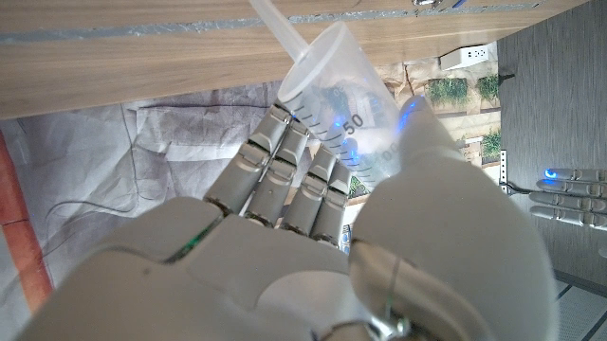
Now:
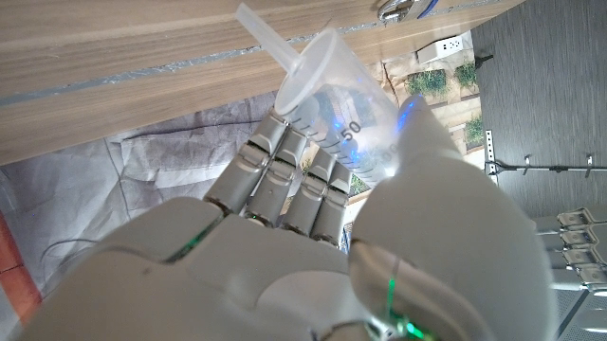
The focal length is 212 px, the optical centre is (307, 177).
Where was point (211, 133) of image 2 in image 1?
[226, 112]
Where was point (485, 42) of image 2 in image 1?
[507, 60]
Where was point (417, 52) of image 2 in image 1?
[440, 58]
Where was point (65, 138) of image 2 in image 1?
[84, 96]
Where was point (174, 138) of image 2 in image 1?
[189, 113]
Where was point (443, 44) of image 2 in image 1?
[468, 51]
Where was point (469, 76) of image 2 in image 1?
[490, 88]
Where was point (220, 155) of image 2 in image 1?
[233, 136]
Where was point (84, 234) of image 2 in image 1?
[91, 197]
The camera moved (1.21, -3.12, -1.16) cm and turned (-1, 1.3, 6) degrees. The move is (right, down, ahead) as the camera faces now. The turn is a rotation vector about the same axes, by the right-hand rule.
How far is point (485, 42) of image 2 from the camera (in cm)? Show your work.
Same point in image 1: (507, 60)
Lens distortion: small, but non-square pixels can throw off triangulation
Depth ≈ 153.3 cm
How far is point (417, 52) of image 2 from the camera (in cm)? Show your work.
Same point in image 1: (440, 58)
Lens distortion: small, but non-square pixels can throw off triangulation
Depth ≈ 73.2 cm
